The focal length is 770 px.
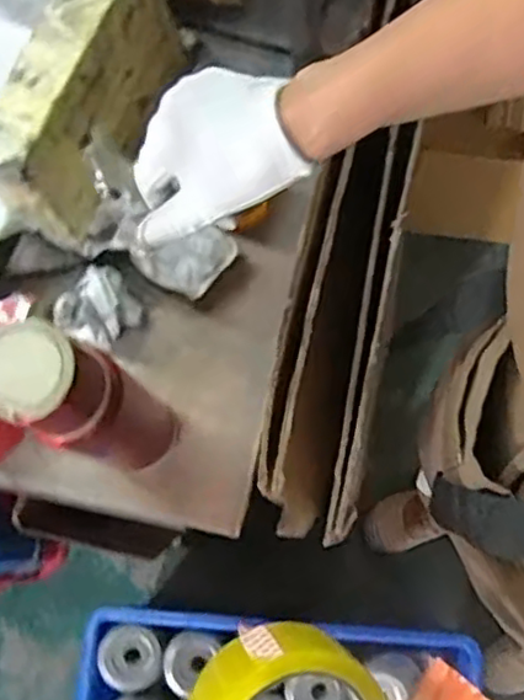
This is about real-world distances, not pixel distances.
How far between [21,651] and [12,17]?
1.103 meters

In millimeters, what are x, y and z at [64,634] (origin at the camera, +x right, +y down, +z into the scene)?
(-357, 525, 1419)

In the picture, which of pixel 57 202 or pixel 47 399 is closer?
pixel 47 399

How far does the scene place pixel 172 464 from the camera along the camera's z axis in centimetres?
69.0

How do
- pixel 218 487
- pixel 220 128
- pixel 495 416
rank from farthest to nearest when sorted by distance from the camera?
1. pixel 218 487
2. pixel 220 128
3. pixel 495 416

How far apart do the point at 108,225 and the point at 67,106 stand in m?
0.129

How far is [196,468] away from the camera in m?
0.697

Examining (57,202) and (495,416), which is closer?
(495,416)

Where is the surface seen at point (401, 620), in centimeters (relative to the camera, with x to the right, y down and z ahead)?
(25.6, 49.6, 134.6)

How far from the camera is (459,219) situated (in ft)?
4.704

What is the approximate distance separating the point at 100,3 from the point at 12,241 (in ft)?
0.727

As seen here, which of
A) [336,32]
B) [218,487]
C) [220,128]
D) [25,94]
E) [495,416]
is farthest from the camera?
[336,32]

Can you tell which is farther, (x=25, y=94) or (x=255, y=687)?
(x=25, y=94)

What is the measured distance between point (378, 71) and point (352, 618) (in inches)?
44.80

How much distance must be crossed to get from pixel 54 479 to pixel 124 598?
32.10 inches

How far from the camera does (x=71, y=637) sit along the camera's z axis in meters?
1.419

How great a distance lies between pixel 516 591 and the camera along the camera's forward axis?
0.473m

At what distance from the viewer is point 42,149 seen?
0.609 m

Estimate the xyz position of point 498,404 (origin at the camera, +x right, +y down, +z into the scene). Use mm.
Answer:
(135, 31, 421)

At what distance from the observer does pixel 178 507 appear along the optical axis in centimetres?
68.3

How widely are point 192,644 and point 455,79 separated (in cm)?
85.4

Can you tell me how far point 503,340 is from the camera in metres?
0.423

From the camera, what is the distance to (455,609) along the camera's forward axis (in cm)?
134.1
